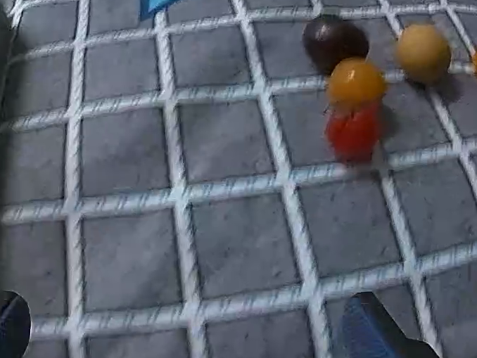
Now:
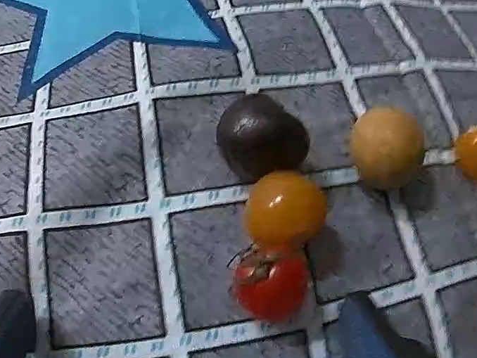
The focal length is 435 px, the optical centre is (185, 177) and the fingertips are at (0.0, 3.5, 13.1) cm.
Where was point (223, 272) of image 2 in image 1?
[315, 131]
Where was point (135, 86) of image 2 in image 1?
[235, 12]
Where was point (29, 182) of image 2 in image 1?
[161, 72]
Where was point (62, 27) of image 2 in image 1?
out of view
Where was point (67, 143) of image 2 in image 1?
[189, 46]
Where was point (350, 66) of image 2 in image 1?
[392, 5]
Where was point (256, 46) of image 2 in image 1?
out of view
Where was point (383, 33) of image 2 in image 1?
out of view
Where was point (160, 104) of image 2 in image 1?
[256, 23]
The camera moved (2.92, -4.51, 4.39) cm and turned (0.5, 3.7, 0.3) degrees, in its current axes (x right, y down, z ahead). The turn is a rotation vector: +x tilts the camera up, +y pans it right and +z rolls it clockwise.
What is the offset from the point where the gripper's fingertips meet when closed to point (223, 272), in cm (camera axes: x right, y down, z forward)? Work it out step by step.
In image 1: (315, 131)
Lens distortion: small
With the camera's turn undone = (315, 131) rotated by (-0.5, -3.7, -0.3) degrees = (285, 135)
Parallax in y = 135 - 272 = -137 px
Pixels from centre = 135 - 177 = -42 px
Depth = (focal length * move down - pixels from centre * move ahead) / parallax = (435 * (-4.51) - (-42) * 4.39) / (-137) = (-1961.85 - (-184.38)) / (-137) = -1777.47 / (-137) = 13.0 cm
Right of the camera = (x - centre x) * depth / focal length = (223 - 185) * 13.0 / 435 = 1.1 cm
Down from the camera = (y - centre y) * depth / focal length = (272 - 177) * 13.0 / 435 = 2.8 cm
Offset = (right, down, depth) - fingertips = (1.1, 2.8, 13.0) - (0.0, 3.5, 13.1) = (1.1, -0.7, -0.1) cm
Between the fingers? yes
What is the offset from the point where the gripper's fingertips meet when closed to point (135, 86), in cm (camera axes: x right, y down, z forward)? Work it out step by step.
In image 1: (235, 12)
Lens distortion: significant, but it mostly cancels in the depth
With the camera's turn undone = (235, 12) rotated by (-0.5, -3.7, -0.3) degrees = (206, 17)
Parallax in x = 206 - 135 = 71 px
Pixels from centre = 206 - 185 = 21 px
Depth = (focal length * move right - pixels from centre * move ahead) / parallax = (435 * 2.92 - 21 * 4.39) / 71 = (1270.2 - 92.19) / 71 = 1178.01 / 71 = 16.6 cm
Right of the camera = (x - centre x) * depth / focal length = (135 - 185) * 16.6 / 435 = -1.9 cm
Down from the camera = (y - centre y) * depth / focal length = (86 - 177) * 16.6 / 435 = -3.5 cm
Offset = (right, down, depth) - fingertips = (-1.9, -3.5, 16.6) - (0.0, 3.5, 13.1) = (-1.9, -7.0, 3.5) cm
Between the fingers? no
